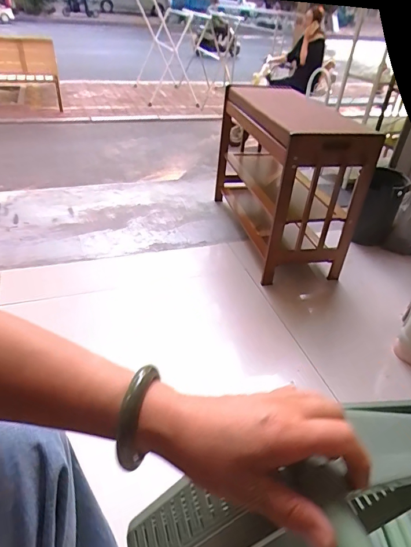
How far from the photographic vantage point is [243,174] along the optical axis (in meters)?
1.868

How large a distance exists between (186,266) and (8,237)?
27.27 inches

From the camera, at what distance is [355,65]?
2.117 metres

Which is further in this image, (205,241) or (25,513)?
(205,241)

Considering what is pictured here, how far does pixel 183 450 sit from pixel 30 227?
60.28 inches

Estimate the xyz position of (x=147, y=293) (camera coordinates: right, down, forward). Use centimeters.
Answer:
(-22.8, 7.8, 151.7)

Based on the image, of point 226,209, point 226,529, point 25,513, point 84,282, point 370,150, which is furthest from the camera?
point 226,209

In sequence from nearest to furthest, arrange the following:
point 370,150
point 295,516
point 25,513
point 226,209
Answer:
point 295,516, point 25,513, point 370,150, point 226,209

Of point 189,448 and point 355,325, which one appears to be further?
point 355,325

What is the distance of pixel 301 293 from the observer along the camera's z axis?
1.415m

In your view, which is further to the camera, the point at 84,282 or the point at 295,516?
the point at 84,282

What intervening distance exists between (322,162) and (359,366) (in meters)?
0.806

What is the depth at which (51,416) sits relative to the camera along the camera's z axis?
0.254 metres

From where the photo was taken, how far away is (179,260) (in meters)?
1.490

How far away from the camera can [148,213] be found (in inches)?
67.75

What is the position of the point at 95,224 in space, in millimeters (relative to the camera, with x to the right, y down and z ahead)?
(-454, -204, 1596)

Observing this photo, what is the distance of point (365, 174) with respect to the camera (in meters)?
1.167

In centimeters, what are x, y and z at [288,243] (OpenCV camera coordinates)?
(27.2, -10.0, 127.1)

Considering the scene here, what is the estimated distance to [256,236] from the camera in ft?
5.033

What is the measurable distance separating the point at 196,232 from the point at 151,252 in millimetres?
267

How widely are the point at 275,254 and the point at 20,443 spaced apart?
3.452 feet

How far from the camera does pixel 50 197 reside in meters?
1.744

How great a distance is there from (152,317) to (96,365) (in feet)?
4.275
